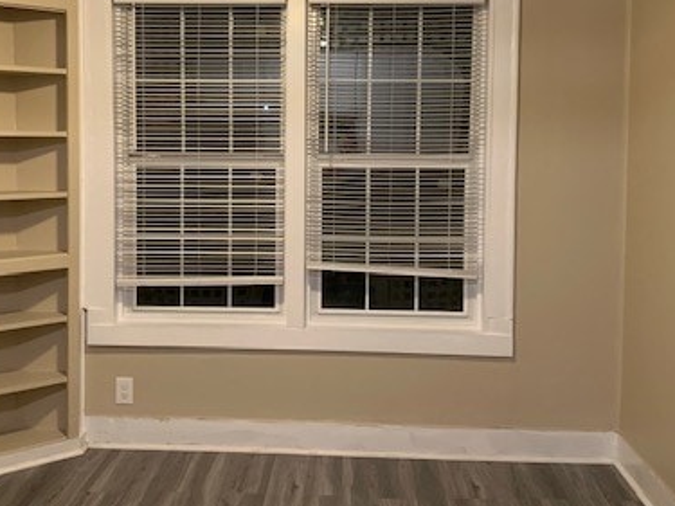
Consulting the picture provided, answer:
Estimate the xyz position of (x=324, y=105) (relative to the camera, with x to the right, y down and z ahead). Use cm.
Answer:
(-6, -73, 397)

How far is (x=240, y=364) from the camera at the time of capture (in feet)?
13.5

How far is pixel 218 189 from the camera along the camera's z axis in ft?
13.3

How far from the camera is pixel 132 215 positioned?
404cm

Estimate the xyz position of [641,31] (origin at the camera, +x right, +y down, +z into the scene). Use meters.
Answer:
(1.36, -1.00, 3.69)

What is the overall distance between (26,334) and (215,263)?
99 cm

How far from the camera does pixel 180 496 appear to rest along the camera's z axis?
11.7 feet

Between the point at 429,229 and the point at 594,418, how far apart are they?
47.8 inches

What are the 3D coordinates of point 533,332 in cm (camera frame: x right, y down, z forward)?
(95, 38, 405)

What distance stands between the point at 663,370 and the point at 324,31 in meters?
2.15

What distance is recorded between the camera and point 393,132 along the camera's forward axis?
400 centimetres

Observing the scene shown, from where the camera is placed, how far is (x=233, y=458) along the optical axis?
400 centimetres

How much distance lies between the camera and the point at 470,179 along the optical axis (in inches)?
158

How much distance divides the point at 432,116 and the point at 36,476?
2.51 meters

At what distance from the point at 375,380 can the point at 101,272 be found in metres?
1.46

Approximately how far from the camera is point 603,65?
3.89 m

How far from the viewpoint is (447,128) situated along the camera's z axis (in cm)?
400

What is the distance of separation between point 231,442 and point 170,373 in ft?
1.50
